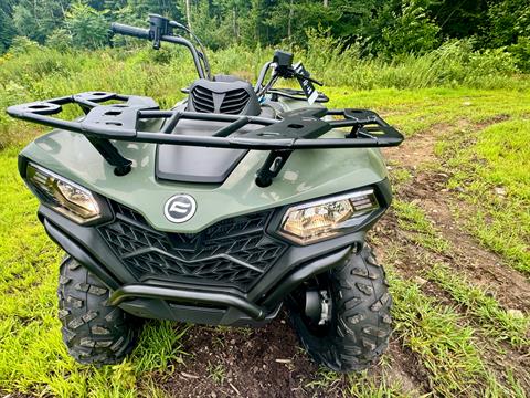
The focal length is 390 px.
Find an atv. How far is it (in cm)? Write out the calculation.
Pixel: (213, 208)
Edge pixels: (21, 175), (366, 234)
Apparent size = √((366 − 21)² + (234 − 175)²) = 350 px
Actual size ≈ 91.8 cm
Depth = focal length × actual size / apparent size = 390 × 91.8 / 350 = 102.3 cm
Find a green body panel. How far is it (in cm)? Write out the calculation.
Pixel: (207, 197)
Edge pixels: (21, 154), (379, 180)
Apparent size = √((379 − 21)² + (180 − 154)²) = 359 px
Actual size ≈ 92.6 cm
Depth = focal length × actual size / apparent size = 390 × 92.6 / 359 = 100.6 cm
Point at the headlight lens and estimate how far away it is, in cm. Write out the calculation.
Pixel: (328, 217)
Edge pixels: (281, 232), (377, 201)
Apparent size = √((377 − 281)² + (232 − 201)²) = 101 px
Actual size ≈ 26.1 cm
Depth = focal length × actual size / apparent size = 390 × 26.1 / 101 = 100.8 cm
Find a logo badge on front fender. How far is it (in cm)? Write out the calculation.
Pixel: (180, 208)
Edge pixels: (163, 213), (194, 201)
Apparent size = √((194 − 163)² + (213 − 201)²) = 33 px
Actual size ≈ 8.1 cm
Depth = focal length × actual size / apparent size = 390 × 8.1 / 33 = 95.7 cm
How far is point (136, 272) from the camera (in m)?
1.03
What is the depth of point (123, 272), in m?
1.01
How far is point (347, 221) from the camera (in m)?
1.00
